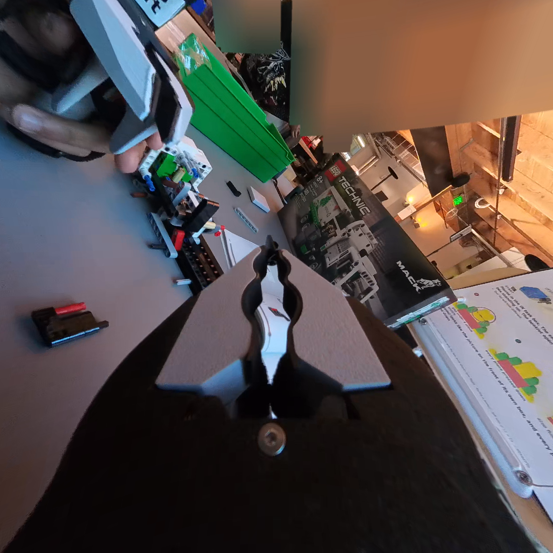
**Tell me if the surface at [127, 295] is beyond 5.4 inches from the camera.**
Yes

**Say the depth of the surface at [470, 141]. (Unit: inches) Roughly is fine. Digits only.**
186

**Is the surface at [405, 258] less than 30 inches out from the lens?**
Yes

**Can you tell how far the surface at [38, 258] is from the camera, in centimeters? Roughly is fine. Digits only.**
15

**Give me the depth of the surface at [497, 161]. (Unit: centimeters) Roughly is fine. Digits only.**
438

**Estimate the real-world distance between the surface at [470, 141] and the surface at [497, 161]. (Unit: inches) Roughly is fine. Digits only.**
27

